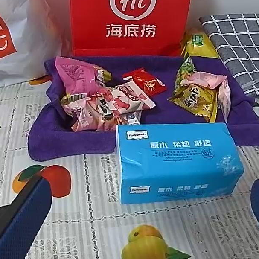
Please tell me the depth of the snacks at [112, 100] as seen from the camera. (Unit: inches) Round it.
15 inches
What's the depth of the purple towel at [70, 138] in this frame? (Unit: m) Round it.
0.35 metres
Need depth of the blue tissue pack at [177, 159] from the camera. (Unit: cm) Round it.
30 centimetres
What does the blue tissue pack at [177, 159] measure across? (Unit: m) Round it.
0.10 metres
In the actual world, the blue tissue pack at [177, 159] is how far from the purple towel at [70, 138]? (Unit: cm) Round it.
15 centimetres
